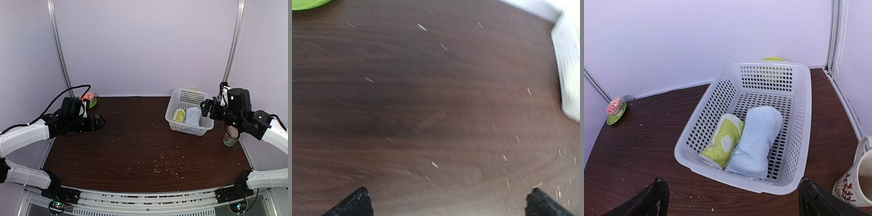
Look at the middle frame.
Tell me the distance between the camera and pixel <300, 0>. Round it.
10 in

Taking 20 in as the threshold, is pixel <539, 143> beyond it from the camera? Reply YES or NO.
NO

What's the distance to pixel <341, 165> from the camera position? Round it.
9 in

how far away is pixel <292, 47> from the camera in this shot
Round it.
9 in

what is distance of pixel <420, 174> to the camera
Round it.
10 in

